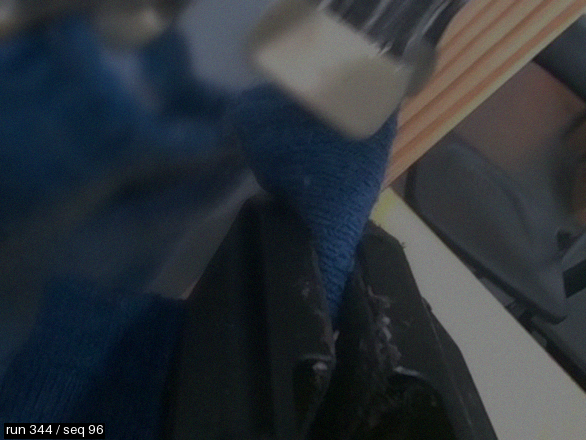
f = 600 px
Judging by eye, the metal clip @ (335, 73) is 0.07 m from the camera.
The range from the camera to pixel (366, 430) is 0.07 m.
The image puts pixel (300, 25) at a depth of 0.07 m.
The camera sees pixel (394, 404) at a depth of 0.06 m.
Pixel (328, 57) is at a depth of 0.07 m.
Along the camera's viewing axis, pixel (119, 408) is 0.08 m out.
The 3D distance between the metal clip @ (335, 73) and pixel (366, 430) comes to 0.04 m.
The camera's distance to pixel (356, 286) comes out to 0.07 m.
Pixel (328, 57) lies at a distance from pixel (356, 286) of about 0.03 m.
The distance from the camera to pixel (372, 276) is 0.07 m.
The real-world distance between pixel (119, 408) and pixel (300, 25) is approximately 0.06 m.
